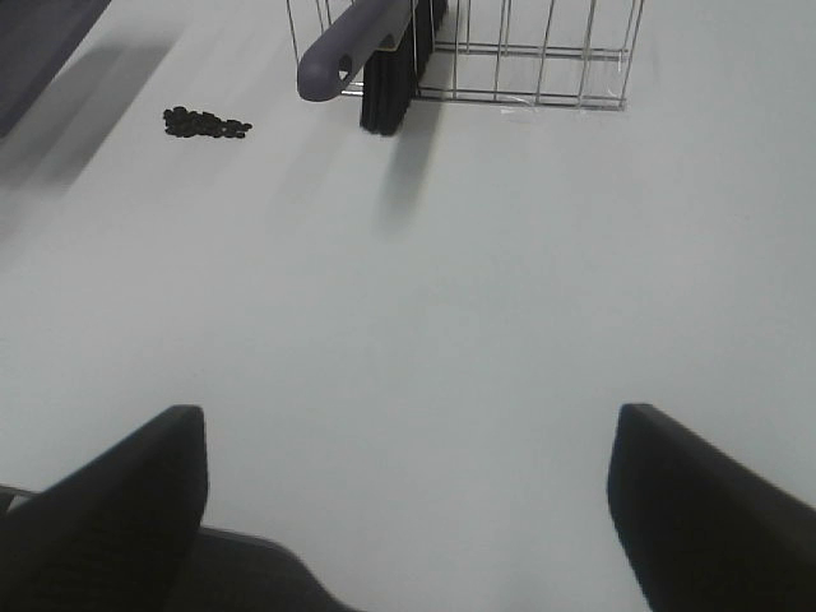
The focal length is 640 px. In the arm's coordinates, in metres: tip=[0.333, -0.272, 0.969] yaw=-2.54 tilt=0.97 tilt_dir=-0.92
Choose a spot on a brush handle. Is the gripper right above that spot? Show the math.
Brush handle: pixel (372, 24)
Going straight down, the gripper lands: below the picture
Error right in the picture ≈ -0.029 m
Error up in the picture ≈ 0.346 m
Picture right, in the arm's axes = (cos(yaw), sin(yaw)) = (cos(-2.54), sin(-2.54)) = (-0.824, -0.566)
Picture up, in the arm's axes = (-sin(yaw), cos(yaw)) = (0.566, -0.824)
Move = error right × picture right + error up × picture up = -0.029 × (-0.824, -0.566) + 0.346 × (0.566, -0.824) = (0.220, -0.269) m
Target = tip + move = (0.333, -0.272) + (0.220, -0.269) = (0.553, -0.541) m
Length of the move = √(0.220² + (-0.269)²) = 0.348 m
Lined up (within 0.02 m)? 0.348 ≥ 0.02, so no
